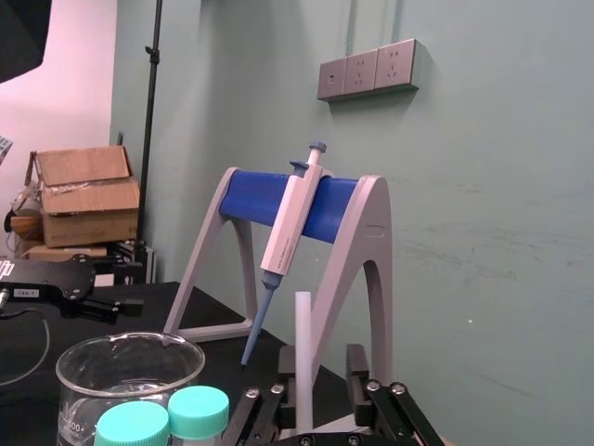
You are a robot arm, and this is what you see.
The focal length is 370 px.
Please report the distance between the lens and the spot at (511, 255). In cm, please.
60.7
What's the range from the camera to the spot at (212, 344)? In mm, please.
560
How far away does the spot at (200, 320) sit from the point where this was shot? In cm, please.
65.7
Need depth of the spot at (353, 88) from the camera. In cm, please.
82.2
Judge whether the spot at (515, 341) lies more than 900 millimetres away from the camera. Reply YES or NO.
NO
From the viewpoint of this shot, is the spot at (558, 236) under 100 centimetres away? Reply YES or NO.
YES
